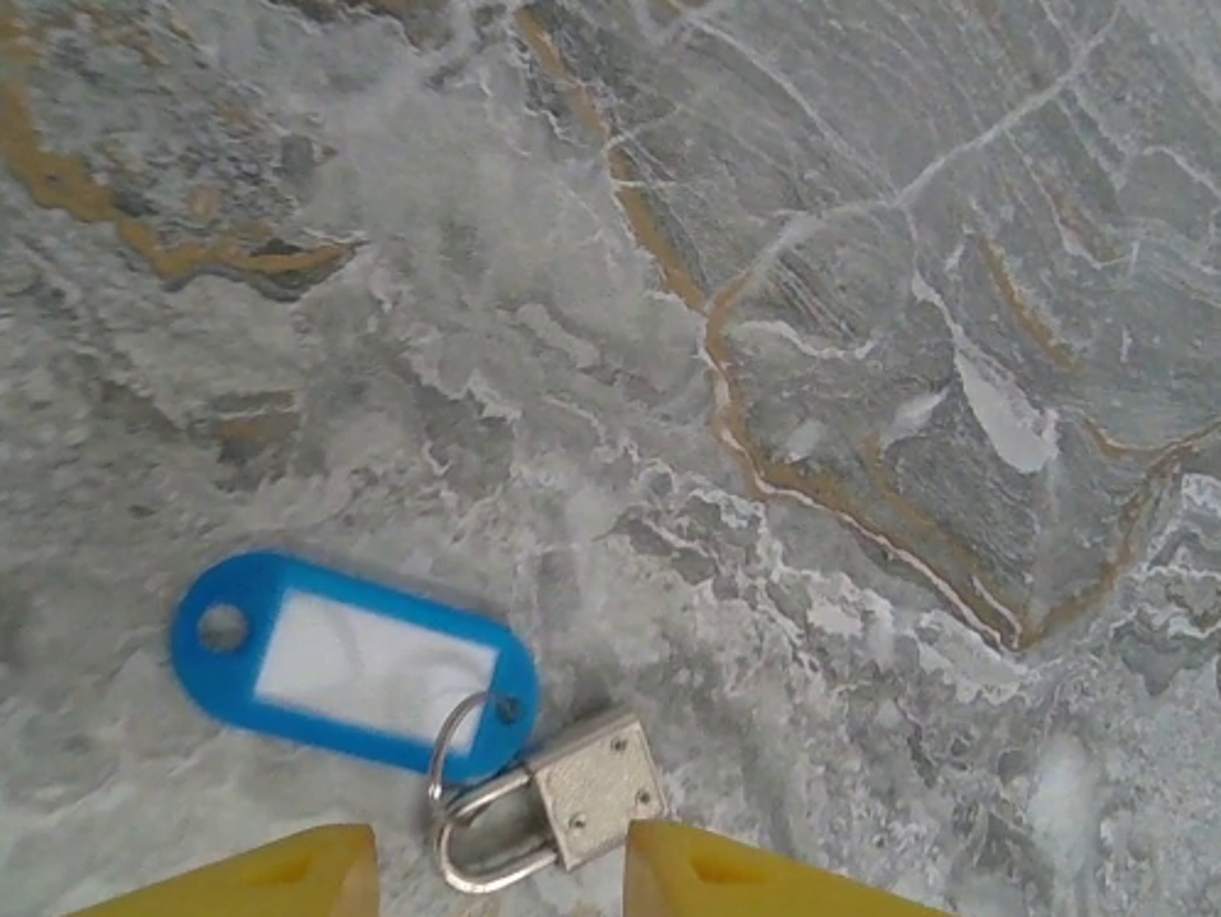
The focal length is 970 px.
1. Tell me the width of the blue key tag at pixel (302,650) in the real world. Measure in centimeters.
2.2 cm
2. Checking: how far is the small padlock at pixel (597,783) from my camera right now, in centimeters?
13.1 cm
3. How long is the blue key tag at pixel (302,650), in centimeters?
4.9 cm
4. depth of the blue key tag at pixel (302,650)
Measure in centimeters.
12.3 cm
